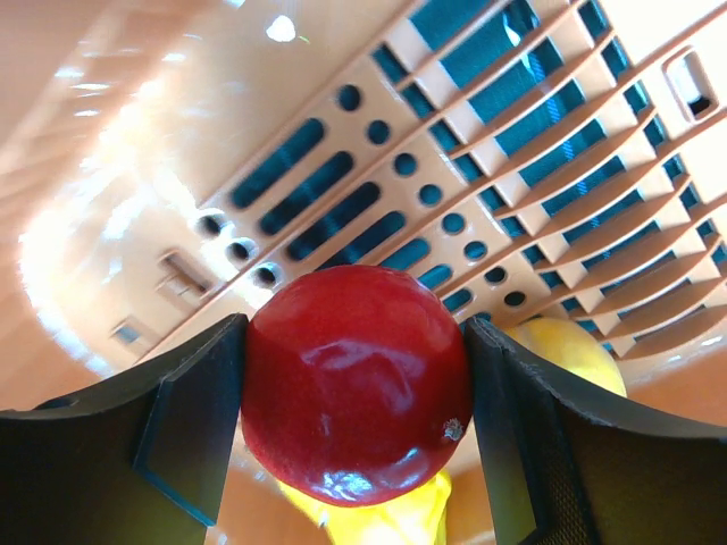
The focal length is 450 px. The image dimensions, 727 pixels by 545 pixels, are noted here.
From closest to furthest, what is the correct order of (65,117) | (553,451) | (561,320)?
(553,451)
(65,117)
(561,320)

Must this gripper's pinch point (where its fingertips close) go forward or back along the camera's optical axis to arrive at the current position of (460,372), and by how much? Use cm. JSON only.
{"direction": "back", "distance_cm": 2.6}

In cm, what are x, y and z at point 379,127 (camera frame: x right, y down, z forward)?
(0.5, -5.3, 16.5)

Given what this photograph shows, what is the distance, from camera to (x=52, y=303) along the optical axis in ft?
0.67

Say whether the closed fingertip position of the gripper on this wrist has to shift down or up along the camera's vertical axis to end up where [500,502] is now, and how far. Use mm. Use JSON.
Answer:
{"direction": "down", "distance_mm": 39}

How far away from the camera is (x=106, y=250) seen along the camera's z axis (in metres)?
0.19

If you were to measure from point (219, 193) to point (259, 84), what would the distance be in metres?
0.05

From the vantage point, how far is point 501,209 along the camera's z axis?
0.577 feet

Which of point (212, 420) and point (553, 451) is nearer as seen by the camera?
point (553, 451)

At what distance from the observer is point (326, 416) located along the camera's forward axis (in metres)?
0.11

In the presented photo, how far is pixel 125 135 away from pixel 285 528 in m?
0.22

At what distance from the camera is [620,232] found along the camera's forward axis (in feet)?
0.56

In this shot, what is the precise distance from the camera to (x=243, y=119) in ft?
0.53

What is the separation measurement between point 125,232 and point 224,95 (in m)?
0.07

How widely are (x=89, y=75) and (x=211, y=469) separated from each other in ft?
0.37

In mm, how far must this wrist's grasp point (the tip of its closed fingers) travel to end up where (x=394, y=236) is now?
51

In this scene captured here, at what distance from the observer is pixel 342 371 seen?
0.370 feet

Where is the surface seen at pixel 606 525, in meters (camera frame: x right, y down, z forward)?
(0.037, 0.039, 0.067)

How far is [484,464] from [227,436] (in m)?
0.07

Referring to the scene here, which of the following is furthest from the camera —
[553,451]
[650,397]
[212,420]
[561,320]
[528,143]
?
[650,397]

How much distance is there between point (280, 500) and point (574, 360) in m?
0.19

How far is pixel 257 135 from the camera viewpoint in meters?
0.17

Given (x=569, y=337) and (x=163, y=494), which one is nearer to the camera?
(x=163, y=494)

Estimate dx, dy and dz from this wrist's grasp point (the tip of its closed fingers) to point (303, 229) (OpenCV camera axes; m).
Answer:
(-0.023, -0.035, 0.035)

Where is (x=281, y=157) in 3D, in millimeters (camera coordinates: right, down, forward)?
(-32, -44, 170)

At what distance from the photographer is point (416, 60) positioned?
15.0 cm

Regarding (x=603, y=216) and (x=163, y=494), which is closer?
(x=163, y=494)
